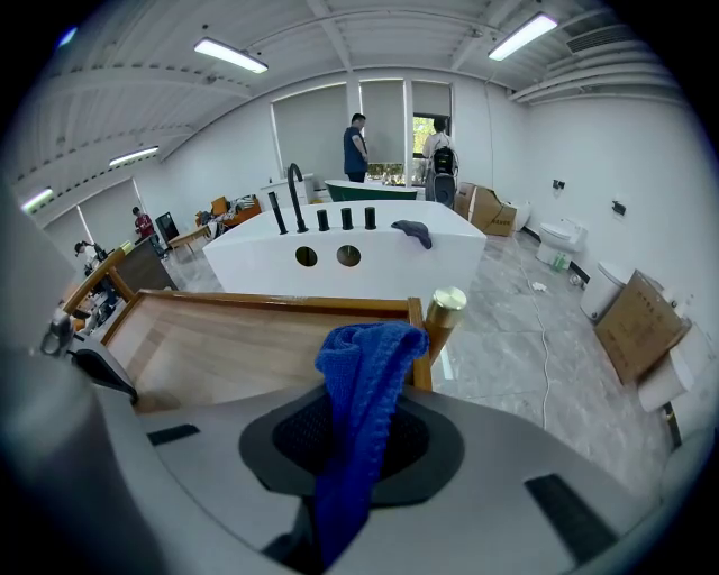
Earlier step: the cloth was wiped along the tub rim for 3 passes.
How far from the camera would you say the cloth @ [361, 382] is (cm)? Around 7.7 centimeters.
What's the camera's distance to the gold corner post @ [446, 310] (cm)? Around 10.7 centimeters.
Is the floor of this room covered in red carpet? No, the floor is grey and looks like shiny tile.
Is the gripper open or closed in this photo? It looks closed, on a blue cloth.
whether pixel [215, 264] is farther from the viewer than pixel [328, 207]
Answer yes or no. No.
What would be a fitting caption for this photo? A gripper holds a blue knitted cloth by a wooden tray, with a white bathtub and people in the room beyond.
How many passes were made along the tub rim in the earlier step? 3 passes
